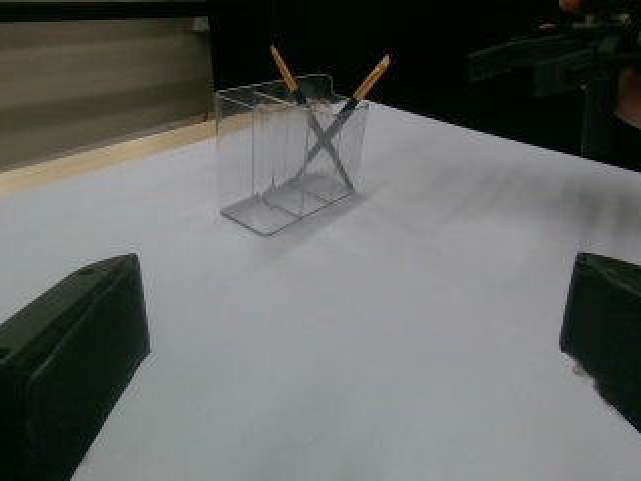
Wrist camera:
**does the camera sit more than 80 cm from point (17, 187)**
No

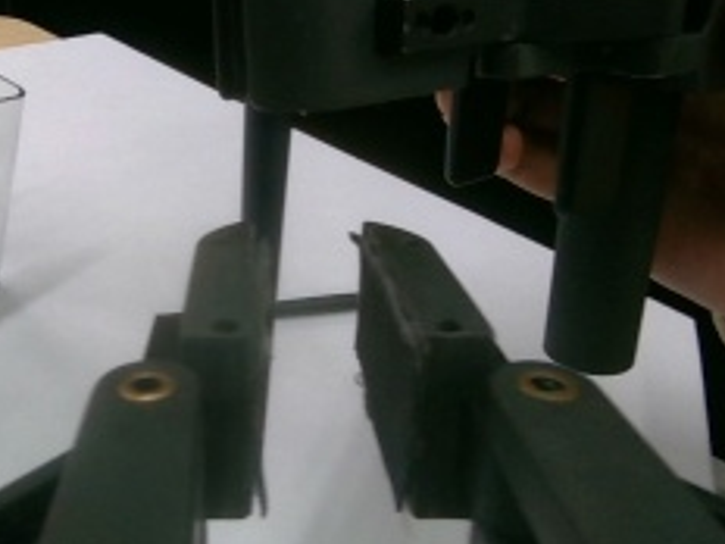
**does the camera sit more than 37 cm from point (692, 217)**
No

